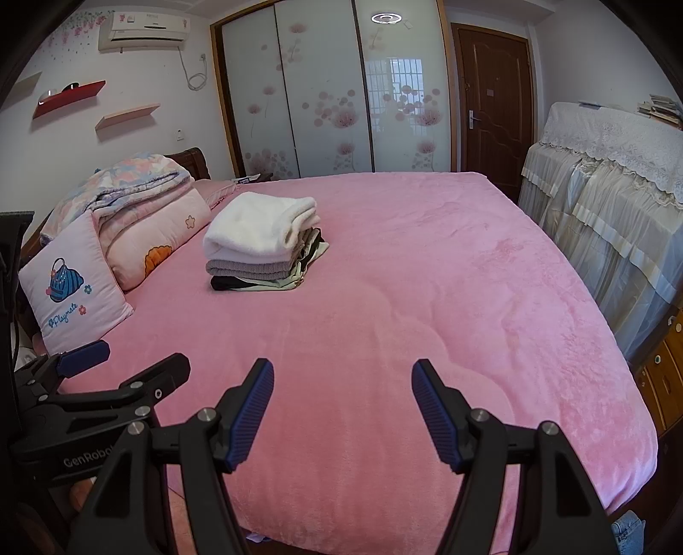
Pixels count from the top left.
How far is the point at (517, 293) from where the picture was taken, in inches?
19.9 in

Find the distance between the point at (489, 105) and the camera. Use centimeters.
188.2 cm

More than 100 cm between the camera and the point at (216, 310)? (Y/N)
N

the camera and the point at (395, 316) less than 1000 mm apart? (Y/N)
Y

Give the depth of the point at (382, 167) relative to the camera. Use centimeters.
210.2 cm

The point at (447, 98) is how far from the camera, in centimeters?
157.4 cm

